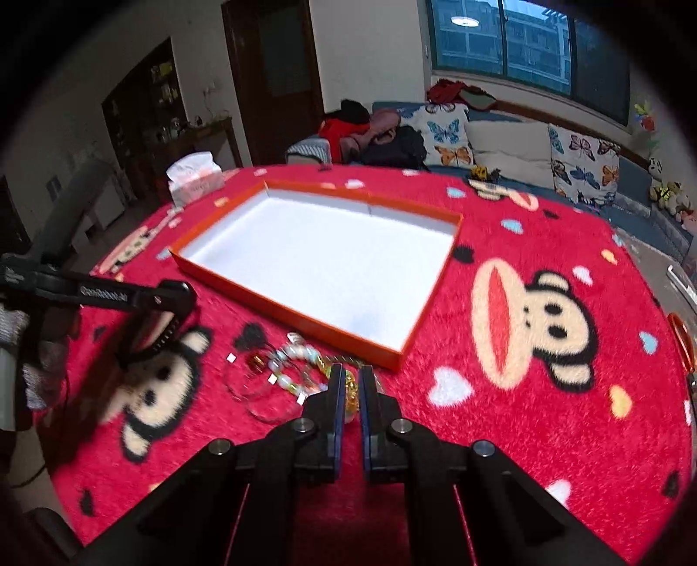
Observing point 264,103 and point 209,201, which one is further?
point 264,103

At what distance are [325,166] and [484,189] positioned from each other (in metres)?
0.321

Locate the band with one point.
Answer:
(161, 340)

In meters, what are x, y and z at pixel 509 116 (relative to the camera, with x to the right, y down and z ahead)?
(1.075, -1.242, 1.231)

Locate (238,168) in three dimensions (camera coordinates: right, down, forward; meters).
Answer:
(-1.187, -1.413, 2.422)

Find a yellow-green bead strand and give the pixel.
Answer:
(349, 391)

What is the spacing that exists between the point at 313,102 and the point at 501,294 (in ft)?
7.570

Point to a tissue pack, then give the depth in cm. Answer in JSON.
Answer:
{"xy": [194, 178], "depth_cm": 45.1}

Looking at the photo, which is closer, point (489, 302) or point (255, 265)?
point (489, 302)

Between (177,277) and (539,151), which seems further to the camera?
(539,151)

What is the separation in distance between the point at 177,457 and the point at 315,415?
0.143 metres

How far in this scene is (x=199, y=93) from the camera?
1.833 m

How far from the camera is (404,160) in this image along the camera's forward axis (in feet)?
4.121

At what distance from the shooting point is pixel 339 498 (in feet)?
0.417

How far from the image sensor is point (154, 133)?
7.789 feet

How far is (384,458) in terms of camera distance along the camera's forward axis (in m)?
0.071

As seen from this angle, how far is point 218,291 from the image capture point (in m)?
0.262

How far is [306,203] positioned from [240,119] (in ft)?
8.220

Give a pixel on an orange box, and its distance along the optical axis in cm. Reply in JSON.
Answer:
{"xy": [288, 316], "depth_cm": 20.6}

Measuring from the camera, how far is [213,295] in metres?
0.258

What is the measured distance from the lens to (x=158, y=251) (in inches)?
13.94
